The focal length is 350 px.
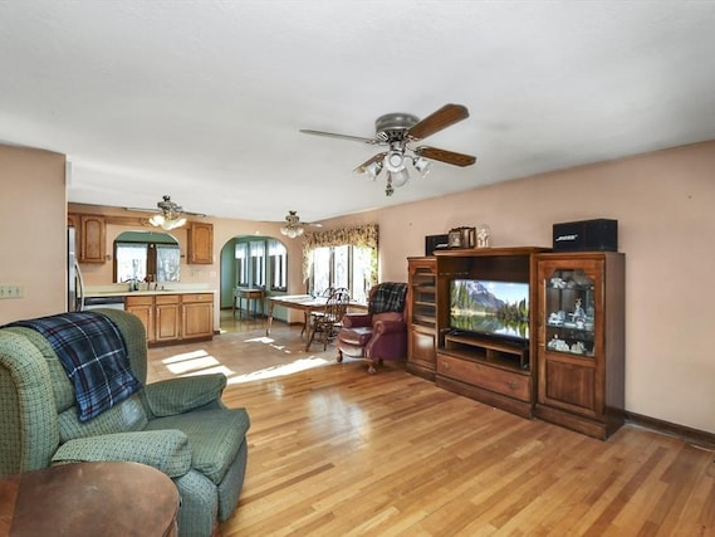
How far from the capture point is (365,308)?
6140mm

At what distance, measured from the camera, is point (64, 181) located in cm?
323

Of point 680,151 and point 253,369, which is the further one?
point 253,369

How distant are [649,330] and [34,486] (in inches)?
155

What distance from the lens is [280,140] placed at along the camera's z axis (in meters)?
2.78

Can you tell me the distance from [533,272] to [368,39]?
2553mm

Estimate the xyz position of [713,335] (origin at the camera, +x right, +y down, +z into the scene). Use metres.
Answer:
(2.73, 0.51, 2.59)

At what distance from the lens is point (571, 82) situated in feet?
6.04

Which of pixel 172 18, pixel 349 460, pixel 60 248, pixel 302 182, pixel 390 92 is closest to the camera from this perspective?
pixel 172 18

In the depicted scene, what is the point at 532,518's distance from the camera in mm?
1890

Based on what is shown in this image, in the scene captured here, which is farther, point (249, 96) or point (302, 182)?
point (302, 182)

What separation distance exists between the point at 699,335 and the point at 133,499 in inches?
146

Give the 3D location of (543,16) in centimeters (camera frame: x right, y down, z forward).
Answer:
(74, -99, 137)

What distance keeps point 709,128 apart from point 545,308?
173 centimetres

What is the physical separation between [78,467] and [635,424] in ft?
12.7

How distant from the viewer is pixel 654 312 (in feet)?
9.51

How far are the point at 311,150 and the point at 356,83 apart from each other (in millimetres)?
1160

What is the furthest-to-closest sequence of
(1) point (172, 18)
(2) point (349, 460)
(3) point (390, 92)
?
(2) point (349, 460) → (3) point (390, 92) → (1) point (172, 18)

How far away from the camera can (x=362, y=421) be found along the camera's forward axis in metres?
3.12

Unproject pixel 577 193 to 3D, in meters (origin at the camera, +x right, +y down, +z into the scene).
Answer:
(2.17, -0.74, 3.40)

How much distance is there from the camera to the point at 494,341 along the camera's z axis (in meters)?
3.67

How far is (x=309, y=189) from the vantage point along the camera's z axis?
4.47 m

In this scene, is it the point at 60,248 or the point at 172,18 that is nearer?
the point at 172,18
